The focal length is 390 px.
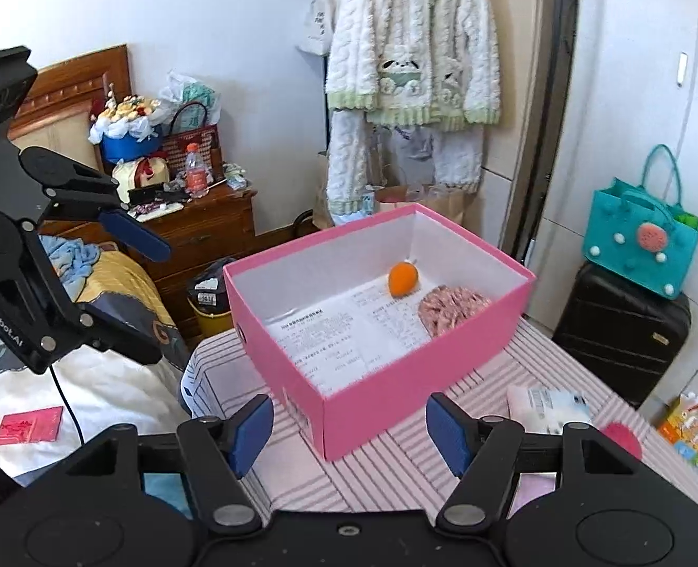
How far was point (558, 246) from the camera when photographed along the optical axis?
1.111m

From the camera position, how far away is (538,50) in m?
0.979

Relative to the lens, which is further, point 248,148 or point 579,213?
point 248,148

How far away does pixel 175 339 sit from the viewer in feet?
3.286

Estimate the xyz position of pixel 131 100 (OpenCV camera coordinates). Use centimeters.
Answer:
(-69.6, -60.6, 102.4)

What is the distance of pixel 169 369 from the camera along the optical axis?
2.760ft

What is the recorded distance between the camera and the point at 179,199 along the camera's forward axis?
112.1 centimetres

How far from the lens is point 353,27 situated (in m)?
0.846

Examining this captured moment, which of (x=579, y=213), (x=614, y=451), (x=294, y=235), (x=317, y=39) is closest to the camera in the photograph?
(x=614, y=451)

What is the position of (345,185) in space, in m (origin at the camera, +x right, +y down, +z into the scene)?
(-0.009, -0.295, 1.155)

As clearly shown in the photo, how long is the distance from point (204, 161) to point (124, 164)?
0.901ft

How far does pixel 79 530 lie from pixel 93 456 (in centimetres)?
3.1

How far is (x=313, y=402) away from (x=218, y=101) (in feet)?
4.225

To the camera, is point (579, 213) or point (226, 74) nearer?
point (579, 213)

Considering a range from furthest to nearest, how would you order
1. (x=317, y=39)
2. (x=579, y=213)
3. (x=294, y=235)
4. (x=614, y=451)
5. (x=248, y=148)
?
(x=294, y=235) → (x=248, y=148) → (x=317, y=39) → (x=579, y=213) → (x=614, y=451)

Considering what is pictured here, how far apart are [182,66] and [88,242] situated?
0.705 meters

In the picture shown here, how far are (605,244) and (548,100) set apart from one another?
37.9 cm

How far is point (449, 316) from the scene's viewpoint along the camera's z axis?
1.541ft

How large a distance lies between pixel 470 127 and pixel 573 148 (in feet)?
1.242

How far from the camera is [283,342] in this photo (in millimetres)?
456

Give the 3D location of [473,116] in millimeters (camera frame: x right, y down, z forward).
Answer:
(385, -526, 1099)

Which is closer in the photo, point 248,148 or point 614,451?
point 614,451

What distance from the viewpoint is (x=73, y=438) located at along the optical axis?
0.548 m
